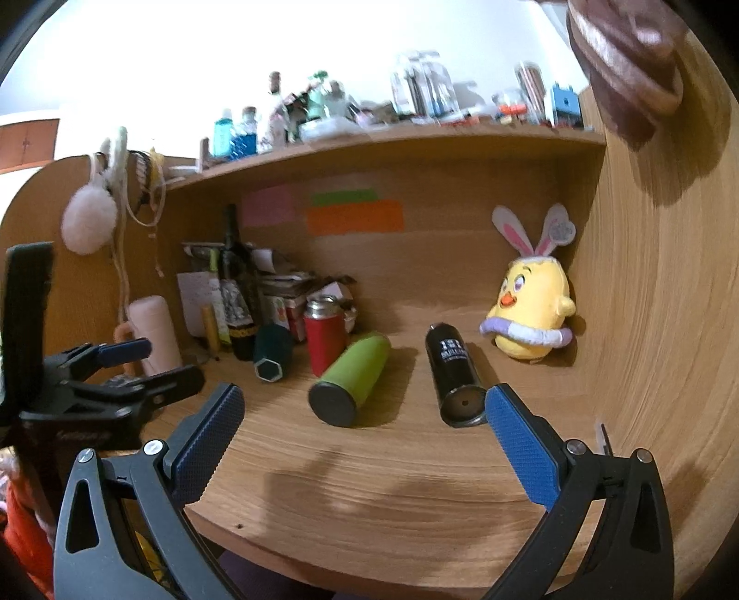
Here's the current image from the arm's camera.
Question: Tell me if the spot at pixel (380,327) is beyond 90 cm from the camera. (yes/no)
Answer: no

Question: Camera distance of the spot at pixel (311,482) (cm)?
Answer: ~24.6 cm

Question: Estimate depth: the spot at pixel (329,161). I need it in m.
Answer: ~0.410 m

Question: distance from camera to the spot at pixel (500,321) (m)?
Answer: ~0.408 m

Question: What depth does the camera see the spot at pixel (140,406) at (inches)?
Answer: ~4.2 in

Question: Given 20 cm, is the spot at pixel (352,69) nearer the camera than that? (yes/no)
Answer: no

